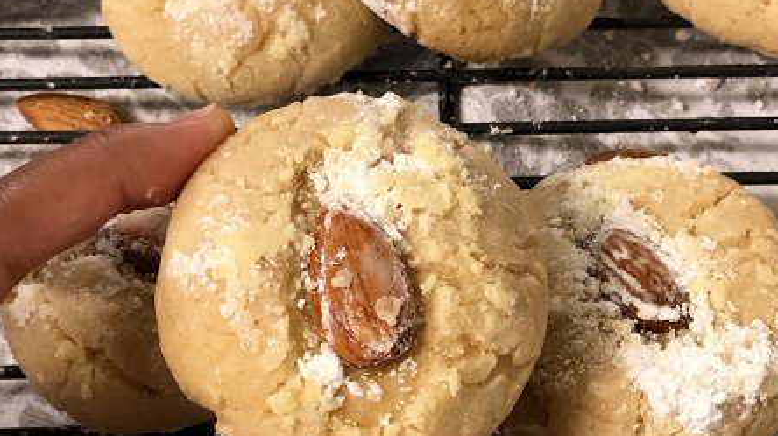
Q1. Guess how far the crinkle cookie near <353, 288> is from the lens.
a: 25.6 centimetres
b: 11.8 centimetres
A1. a: 25.6 centimetres

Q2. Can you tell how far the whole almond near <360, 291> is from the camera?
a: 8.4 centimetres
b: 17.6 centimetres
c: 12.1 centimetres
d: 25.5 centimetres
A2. d: 25.5 centimetres

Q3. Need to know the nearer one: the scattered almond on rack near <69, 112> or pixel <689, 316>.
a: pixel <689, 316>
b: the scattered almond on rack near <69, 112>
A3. a: pixel <689, 316>

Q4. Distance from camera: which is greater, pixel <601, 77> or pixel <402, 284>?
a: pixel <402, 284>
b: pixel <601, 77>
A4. b: pixel <601, 77>

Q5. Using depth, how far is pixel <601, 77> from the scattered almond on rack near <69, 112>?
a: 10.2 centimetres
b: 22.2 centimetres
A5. a: 10.2 centimetres

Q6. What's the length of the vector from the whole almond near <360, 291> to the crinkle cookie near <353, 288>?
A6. 0.1 centimetres.

